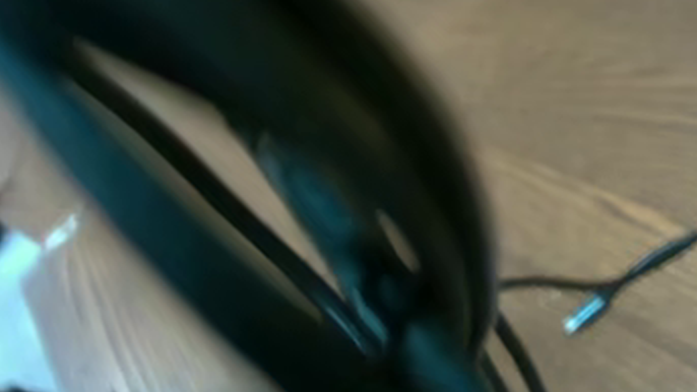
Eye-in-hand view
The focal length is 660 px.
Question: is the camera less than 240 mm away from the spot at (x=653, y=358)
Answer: No

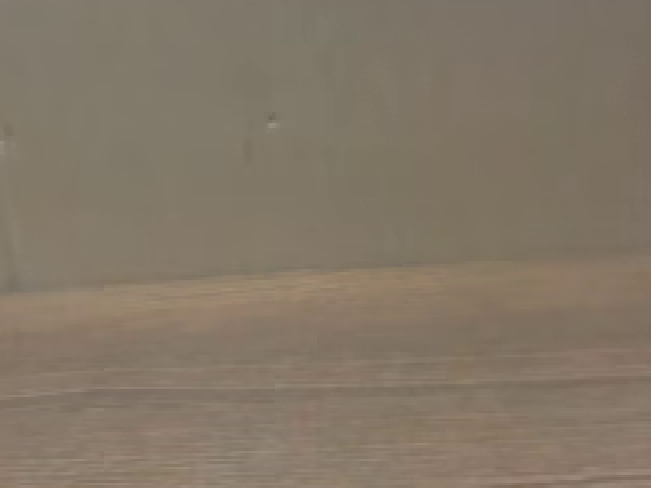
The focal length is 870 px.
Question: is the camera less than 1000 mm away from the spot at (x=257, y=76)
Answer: Yes

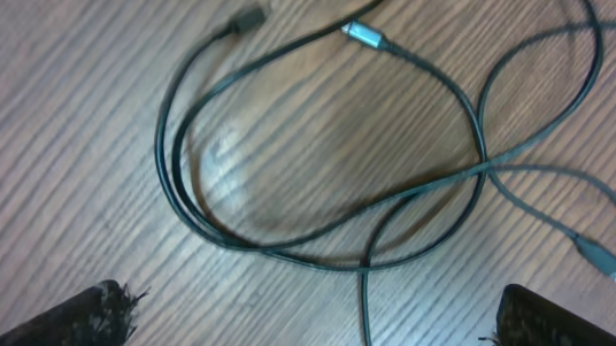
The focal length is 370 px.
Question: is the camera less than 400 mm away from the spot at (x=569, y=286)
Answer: Yes

